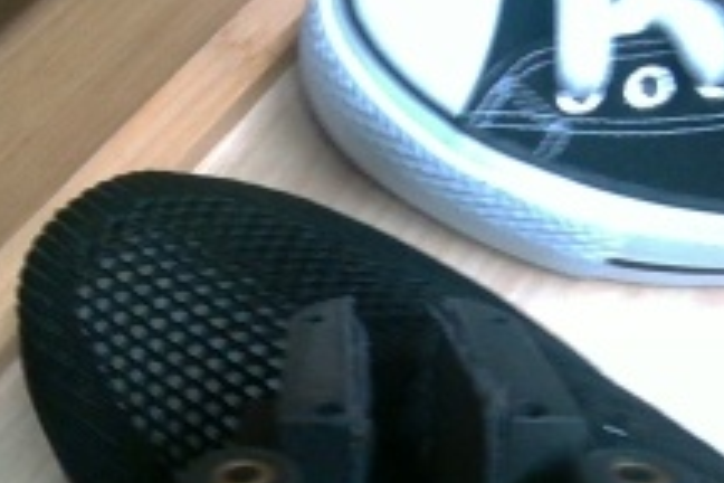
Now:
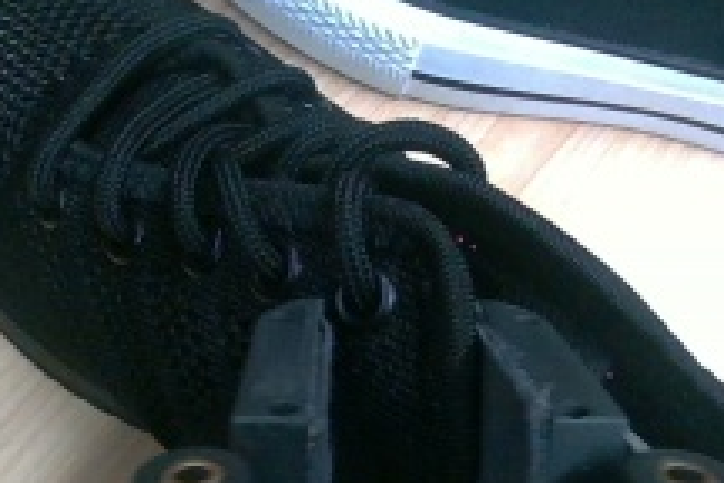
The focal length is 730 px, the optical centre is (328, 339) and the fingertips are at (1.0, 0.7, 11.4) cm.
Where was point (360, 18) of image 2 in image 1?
[556, 213]
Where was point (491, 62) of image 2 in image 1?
[705, 246]
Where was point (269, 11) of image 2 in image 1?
[436, 202]
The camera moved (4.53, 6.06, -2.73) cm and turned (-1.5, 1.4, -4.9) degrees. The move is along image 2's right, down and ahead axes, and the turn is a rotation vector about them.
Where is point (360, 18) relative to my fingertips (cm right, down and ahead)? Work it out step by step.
In image 1: (556, 213)
Lens distortion: small
Without the rotation = (556, 213) rotated by (1.5, -1.4, 4.9) degrees = (548, 213)
Parallax in y = 213 - 18 = 195 px
Pixels from centre = 213 - 339 = -126 px
Depth = (focal length * move down - pixels from centre * move ahead) / parallax = (730 * 6.06 - (-126) * (-2.73)) / 195 = (4423.8 - 343.98) / 195 = 4079.82 / 195 = 20.9 cm
Right of the camera = (x - centre x) * depth / focal length = (360 - 328) * 20.9 / 730 = 0.9 cm
Down from the camera = (y - centre y) * depth / focal length = (18 - 339) * 20.9 / 730 = -9.2 cm
From the fingertips = (right, down, depth) - fingertips = (0.9, -9.2, 20.9) - (1.0, 0.7, 11.4) = (-0.1, -9.9, 9.5) cm
Would the fingertips close on that exact spot? no
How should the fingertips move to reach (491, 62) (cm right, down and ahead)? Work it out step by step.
In image 1: (705, 246)
Lens distortion: small
Without the rotation = (705, 246) rotated by (1.5, -1.4, 4.9) degrees = (691, 259)
Parallax in x = 691 - 491 = 200 px
Pixels from centre = 691 - 328 = 363 px
Depth = (focal length * move right - pixels from centre * move ahead) / parallax = (730 * 4.53 - 363 * (-2.73)) / 200 = (3306.9 - (-990.99)) / 200 = 4297.89 / 200 = 21.5 cm
Right of the camera = (x - centre x) * depth / focal length = (491 - 328) * 21.5 / 730 = 4.8 cm
Down from the camera = (y - centre y) * depth / focal length = (62 - 339) * 21.5 / 730 = -8.2 cm
From the fingertips = (right, down, depth) - fingertips = (4.8, -8.2, 21.5) - (1.0, 0.7, 11.4) = (3.8, -8.9, 10.1) cm
Would the fingertips close on that exact spot? no
